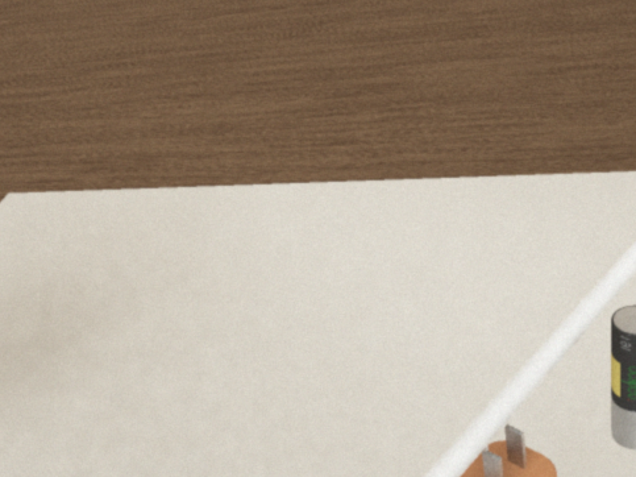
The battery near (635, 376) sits 360 millimetres from the camera.
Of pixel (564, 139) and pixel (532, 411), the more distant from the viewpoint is pixel (564, 139).
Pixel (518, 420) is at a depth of 606 millimetres.
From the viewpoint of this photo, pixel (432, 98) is 2907 millimetres away.
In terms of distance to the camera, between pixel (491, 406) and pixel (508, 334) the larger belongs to pixel (508, 334).
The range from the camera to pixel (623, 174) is 818 millimetres.
